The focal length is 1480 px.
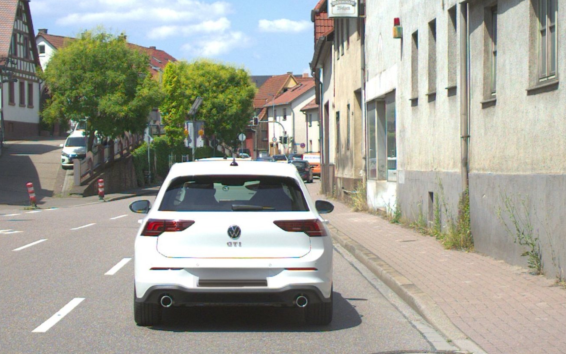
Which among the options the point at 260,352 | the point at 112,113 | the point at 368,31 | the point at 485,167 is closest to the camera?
the point at 260,352

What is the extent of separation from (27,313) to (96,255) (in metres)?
8.12

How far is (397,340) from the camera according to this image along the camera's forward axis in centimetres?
1224

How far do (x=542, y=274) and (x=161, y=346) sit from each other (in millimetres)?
5653

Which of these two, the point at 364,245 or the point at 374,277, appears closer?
the point at 374,277

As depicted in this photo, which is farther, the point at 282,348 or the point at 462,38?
the point at 462,38

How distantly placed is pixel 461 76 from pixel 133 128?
4588cm

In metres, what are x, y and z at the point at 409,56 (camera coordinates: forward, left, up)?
(29.00, -2.48, 2.36)

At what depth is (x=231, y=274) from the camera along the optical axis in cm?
1208

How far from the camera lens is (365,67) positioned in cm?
3885

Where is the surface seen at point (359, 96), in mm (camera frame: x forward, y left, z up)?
(41508, -2138, 2245)

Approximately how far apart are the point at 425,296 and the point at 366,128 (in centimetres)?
2423

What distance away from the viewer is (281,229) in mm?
12161

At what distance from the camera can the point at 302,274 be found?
12087mm

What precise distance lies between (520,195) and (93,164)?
152 feet

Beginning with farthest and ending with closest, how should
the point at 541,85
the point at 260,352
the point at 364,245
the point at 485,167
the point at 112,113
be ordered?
the point at 112,113
the point at 364,245
the point at 485,167
the point at 541,85
the point at 260,352

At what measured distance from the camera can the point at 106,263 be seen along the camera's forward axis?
804 inches

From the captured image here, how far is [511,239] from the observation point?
17.7 m

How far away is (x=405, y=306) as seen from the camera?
49.5ft

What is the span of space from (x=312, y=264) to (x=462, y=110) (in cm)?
1056

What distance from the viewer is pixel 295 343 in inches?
472

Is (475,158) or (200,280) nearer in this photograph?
(200,280)

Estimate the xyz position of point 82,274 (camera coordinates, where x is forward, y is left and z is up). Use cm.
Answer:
(1880, 255, -122)
